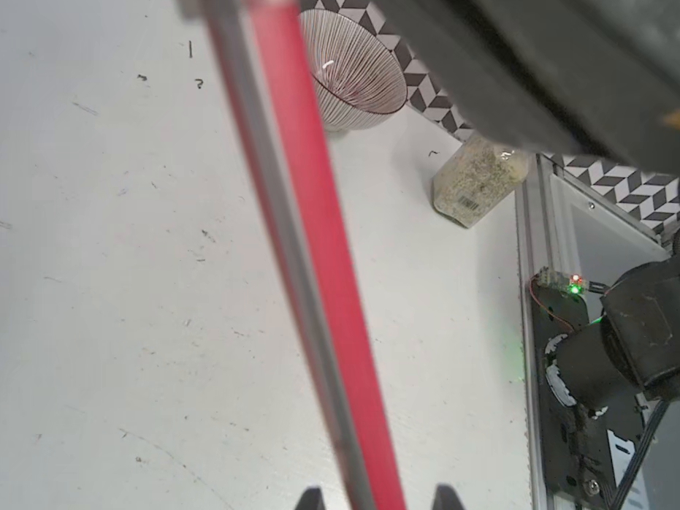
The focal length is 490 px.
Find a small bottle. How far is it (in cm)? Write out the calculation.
Location: (485, 168)
Endpoints: (454, 154), (502, 199)
Apparent size = √((502 - 454)² + (199 - 154)²) = 66 px
Actual size ≈ 5.9 cm
Distance = focal length × actual size / apparent size = 490 × 5.9 / 66 = 43.8 cm
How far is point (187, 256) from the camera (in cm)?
31.7
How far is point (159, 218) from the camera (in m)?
0.321
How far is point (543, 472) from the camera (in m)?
0.379
